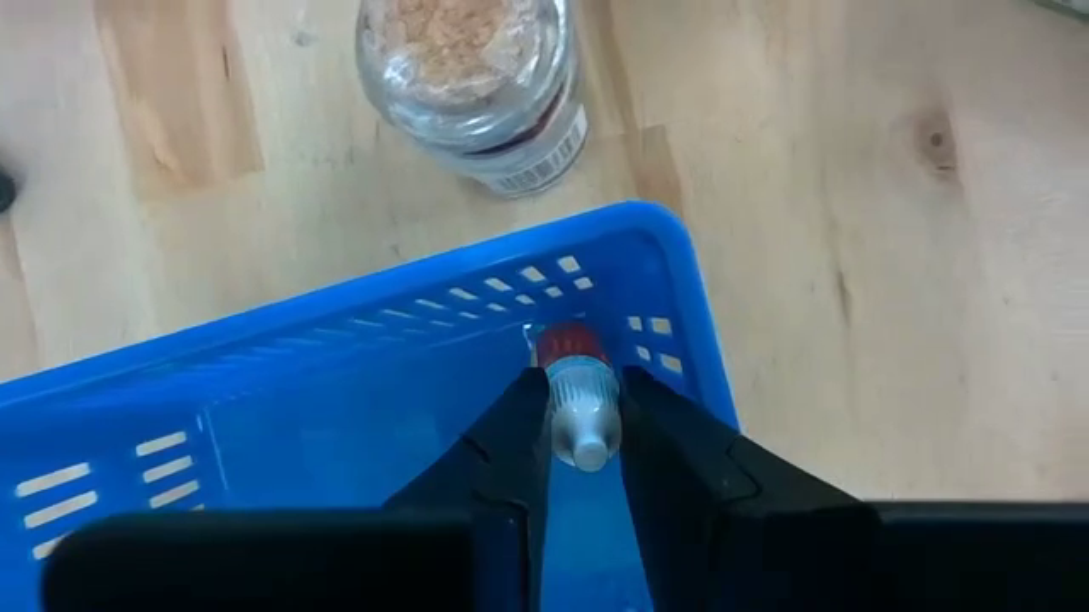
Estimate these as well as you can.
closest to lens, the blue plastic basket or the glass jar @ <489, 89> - the glass jar
